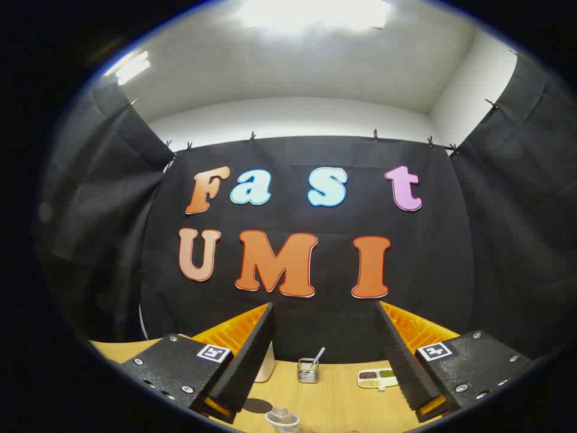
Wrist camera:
pixel (220, 174) or pixel (219, 218) nearer camera = pixel (219, 218)
lens-to-pixel (389, 281) distance (mm) = 641
dist pixel (190, 144) to pixel (220, 174) (mm) = 983
pixel (208, 288) distance from lens (mm) = 811
